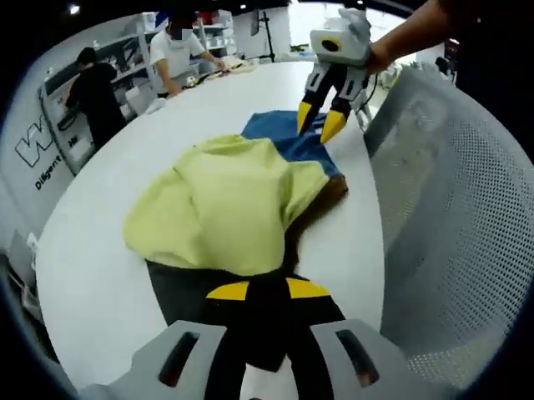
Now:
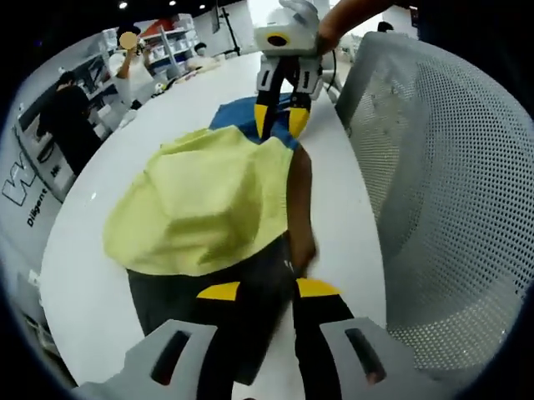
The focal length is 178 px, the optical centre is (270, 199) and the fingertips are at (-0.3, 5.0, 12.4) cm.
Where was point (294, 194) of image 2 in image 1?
[319, 214]
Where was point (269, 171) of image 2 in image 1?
[298, 189]
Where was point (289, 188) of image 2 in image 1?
[314, 208]
